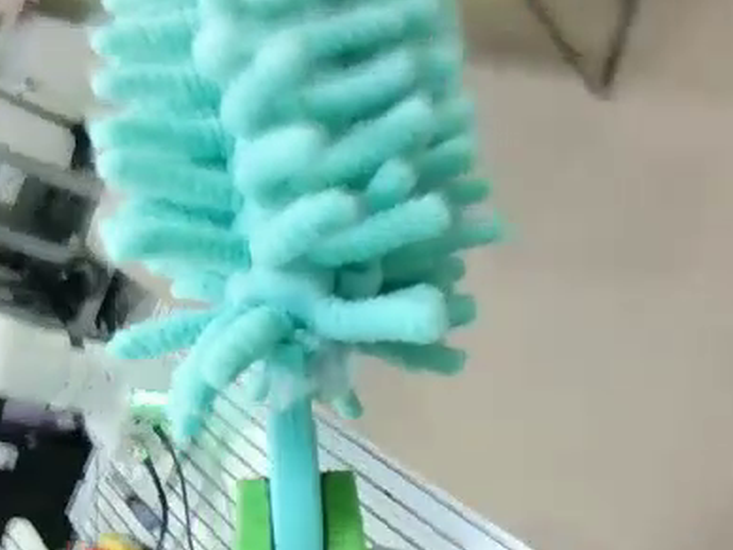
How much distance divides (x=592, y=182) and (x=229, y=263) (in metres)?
0.546

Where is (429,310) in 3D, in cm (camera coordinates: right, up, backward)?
(1.0, -0.5, -10.5)

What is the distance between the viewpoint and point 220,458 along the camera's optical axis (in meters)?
0.930

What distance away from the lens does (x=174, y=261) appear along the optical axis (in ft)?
0.380

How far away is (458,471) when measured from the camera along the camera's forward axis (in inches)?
25.06

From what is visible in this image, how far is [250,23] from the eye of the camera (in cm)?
10.9

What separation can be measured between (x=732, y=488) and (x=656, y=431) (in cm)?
8.0

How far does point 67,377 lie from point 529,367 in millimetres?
599

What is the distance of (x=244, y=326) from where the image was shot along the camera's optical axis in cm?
10.7

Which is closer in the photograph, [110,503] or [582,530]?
[582,530]

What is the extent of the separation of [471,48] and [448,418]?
1.343 ft

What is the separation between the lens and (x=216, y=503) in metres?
0.900

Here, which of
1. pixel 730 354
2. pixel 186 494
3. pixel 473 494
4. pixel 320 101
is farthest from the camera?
pixel 186 494

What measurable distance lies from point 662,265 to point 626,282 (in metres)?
0.036

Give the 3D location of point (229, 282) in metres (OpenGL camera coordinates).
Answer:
(-0.023, -0.001, -0.115)

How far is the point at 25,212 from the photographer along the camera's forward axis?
100.43 inches

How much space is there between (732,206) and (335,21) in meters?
0.490

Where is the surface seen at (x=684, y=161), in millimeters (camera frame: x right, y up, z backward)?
(270, 97, -537)

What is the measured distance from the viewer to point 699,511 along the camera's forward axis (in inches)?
18.11

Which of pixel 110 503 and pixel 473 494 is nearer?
pixel 473 494

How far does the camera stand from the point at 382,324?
10.7cm

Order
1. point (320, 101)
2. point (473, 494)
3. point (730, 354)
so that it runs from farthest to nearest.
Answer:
1. point (473, 494)
2. point (730, 354)
3. point (320, 101)
